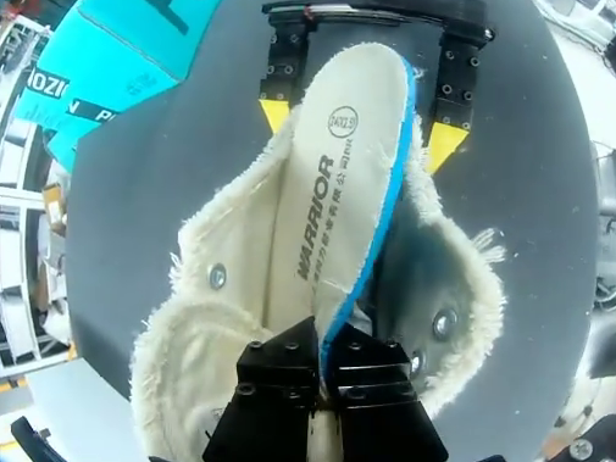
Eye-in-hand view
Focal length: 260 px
- Find the distance between the spot at pixel (323, 21) and the camera. (in mm)
- 124 mm
- The spot at pixel (381, 396) closer than the spot at pixel (128, 378)?
- yes
- Depth to the spot at pixel (110, 185), please. (in mm)
- 243 mm
- What distance is the spot at pixel (250, 72) from the camera at? (in mm)
- 190 mm
- At what distance from the camera does the spot at pixel (299, 71) appear? (in mm)
- 130 mm
- Check whether the distance from the camera to the spot at pixel (106, 189) is below 600 mm.
- yes
